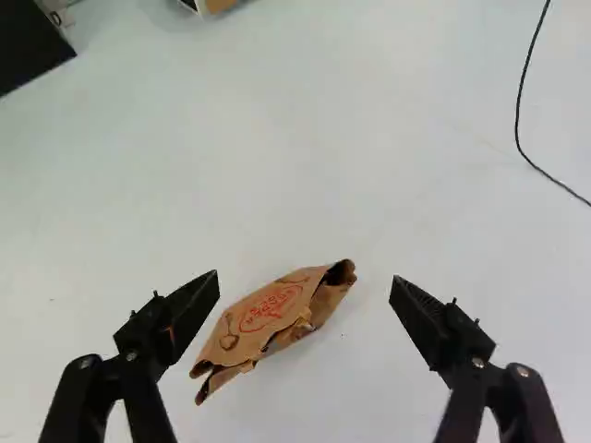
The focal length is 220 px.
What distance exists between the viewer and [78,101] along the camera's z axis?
1.018 metres

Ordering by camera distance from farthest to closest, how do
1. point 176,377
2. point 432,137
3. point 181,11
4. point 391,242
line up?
point 181,11 > point 432,137 > point 391,242 > point 176,377

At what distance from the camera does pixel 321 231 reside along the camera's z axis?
86.9 centimetres

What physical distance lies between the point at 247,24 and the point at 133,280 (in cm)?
143.4

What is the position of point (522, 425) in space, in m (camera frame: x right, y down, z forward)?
(0.086, 0.078, 0.082)

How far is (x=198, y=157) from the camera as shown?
0.945 m

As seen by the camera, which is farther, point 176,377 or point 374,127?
point 374,127

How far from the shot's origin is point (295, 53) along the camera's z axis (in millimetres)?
1173

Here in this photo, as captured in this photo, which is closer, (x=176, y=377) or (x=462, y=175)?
(x=176, y=377)

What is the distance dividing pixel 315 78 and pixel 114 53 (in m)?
1.060

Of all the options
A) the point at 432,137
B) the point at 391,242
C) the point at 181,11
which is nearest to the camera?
the point at 391,242

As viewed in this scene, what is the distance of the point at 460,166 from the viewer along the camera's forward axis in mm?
1008

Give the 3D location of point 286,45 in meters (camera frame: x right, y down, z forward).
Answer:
(-0.100, -0.991, 1.190)

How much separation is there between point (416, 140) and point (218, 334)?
1.116 metres

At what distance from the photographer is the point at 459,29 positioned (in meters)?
1.328

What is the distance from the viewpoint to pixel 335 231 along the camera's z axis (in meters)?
0.876

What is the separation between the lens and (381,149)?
1017mm

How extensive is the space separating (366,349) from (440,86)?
1.338 meters

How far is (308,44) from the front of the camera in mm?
1201

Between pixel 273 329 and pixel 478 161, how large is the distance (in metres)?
1.159

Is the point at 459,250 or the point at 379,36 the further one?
the point at 379,36

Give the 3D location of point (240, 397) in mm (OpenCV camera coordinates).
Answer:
(-202, 524, 682)

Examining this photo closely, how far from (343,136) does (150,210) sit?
2.867ft
